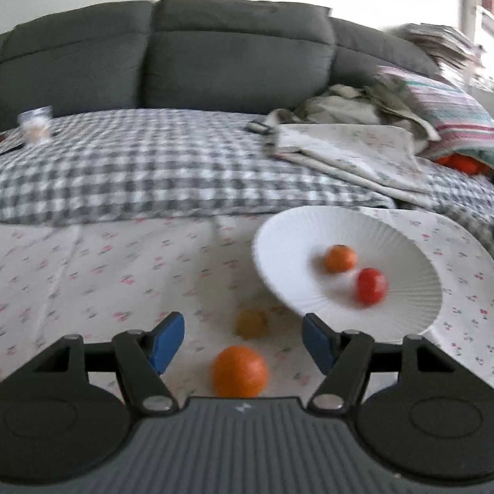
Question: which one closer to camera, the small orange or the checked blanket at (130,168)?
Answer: the small orange

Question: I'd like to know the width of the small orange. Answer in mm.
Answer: approx. 40 mm

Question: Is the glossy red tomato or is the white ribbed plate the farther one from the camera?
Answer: the white ribbed plate

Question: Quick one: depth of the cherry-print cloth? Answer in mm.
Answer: approx. 285 mm

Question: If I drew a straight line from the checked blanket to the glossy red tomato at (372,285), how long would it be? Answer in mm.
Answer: approx. 348 mm

